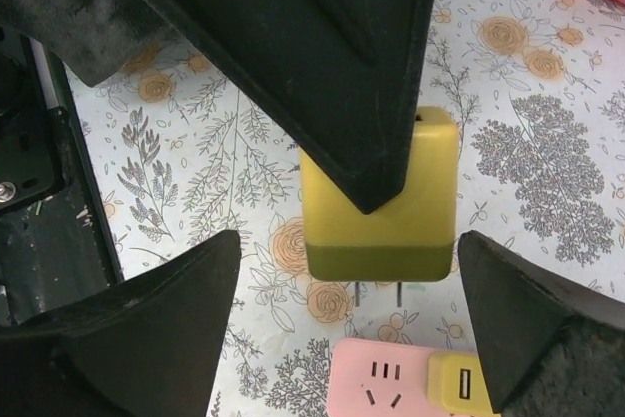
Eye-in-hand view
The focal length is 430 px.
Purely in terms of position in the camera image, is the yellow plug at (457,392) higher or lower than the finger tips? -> Lower
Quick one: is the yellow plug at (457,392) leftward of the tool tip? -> No
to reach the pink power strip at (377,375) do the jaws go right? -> Yes
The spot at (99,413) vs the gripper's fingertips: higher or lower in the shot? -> Lower
